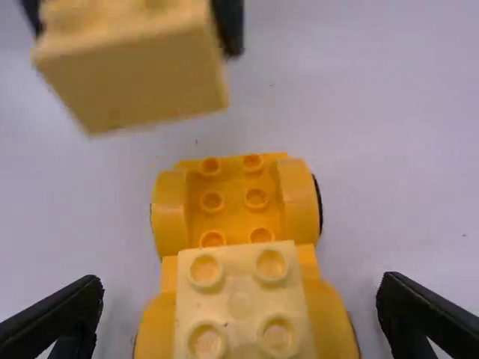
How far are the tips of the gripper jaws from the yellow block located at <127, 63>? Roughly 73 mm.
